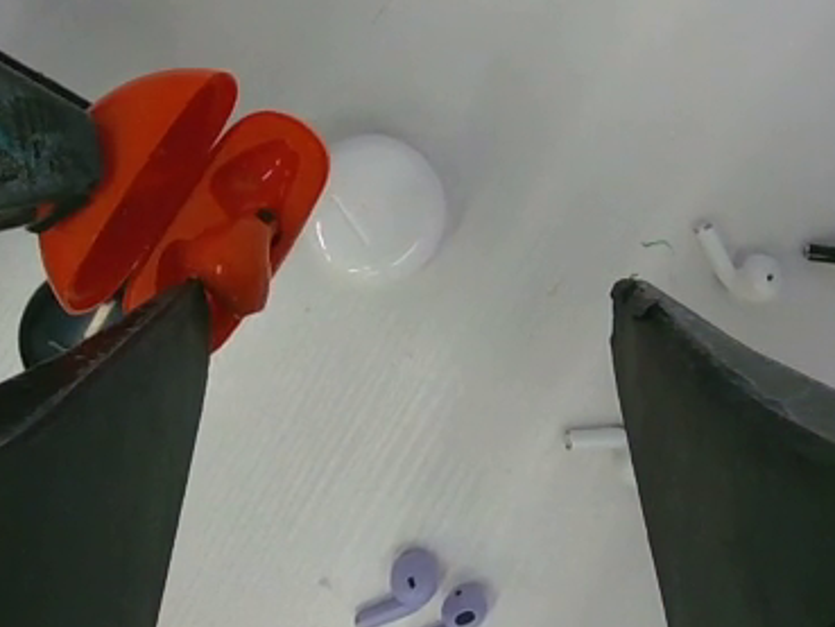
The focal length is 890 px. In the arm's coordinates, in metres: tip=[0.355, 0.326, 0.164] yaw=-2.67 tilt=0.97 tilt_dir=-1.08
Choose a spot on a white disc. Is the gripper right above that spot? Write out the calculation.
White disc: pixel (379, 227)
Where the gripper would land: (421, 284)
Offset right in the picture ≈ -0.013 m
Offset up in the picture ≈ 0.018 m
Picture right, in the arm's axes = (cos(yaw), sin(yaw)) = (cos(-2.67), sin(-2.67)) = (-0.891, -0.454)
Picture up, in the arm's axes = (-sin(yaw), cos(yaw)) = (0.454, -0.891)
Move = offset right × picture right + offset up × picture up = -0.013 × (-0.891, -0.454) + 0.018 × (0.454, -0.891) = (0.020, -0.010) m
Target = tip + move = (0.355, 0.326) + (0.020, -0.010) = (0.375, 0.316) m
Distance to move = √(0.020² + (-0.010)²) = 0.022 m
Lined up (within 0.02 m)? 0.022 ≥ 0.02, so no
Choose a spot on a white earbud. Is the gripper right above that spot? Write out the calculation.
White earbud: pixel (754, 284)
Where the gripper would land: (421, 284)
Offset right in the picture ≈ 0.109 m
Offset up in the picture ≈ 0.000 m
Picture right, in the arm's axes = (cos(yaw), sin(yaw)) = (cos(-2.67), sin(-2.67)) = (-0.891, -0.454)
Picture up, in the arm's axes = (-sin(yaw), cos(yaw)) = (0.454, -0.891)
Move = offset right × picture right + offset up × picture up = 0.109 × (-0.891, -0.454) + 0.000 × (0.454, -0.891) = (-0.097, -0.049) m
Target = tip + move = (0.355, 0.326) + (-0.097, -0.049) = (0.258, 0.277) m
Distance to move = √((-0.097)² + (-0.049)²) = 0.109 m
Lined up (within 0.02 m)? 0.109 ≥ 0.02, so no
